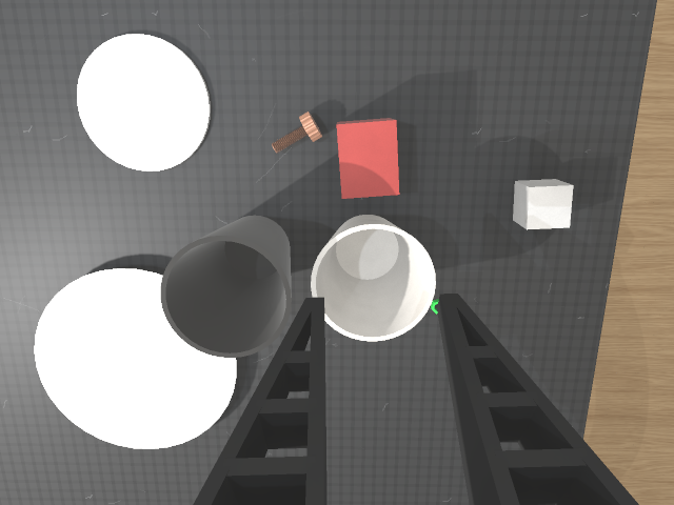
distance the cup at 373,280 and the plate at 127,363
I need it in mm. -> It comes to 208 millimeters.
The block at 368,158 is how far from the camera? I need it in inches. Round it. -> It's roughly 12 inches from the lens.
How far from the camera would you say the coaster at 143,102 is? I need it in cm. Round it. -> About 34 centimeters.
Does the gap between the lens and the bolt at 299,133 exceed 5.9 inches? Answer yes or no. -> Yes.
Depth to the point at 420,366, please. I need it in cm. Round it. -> Maybe 40 centimeters.
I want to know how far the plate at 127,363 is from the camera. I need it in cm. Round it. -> Its depth is about 40 centimeters.
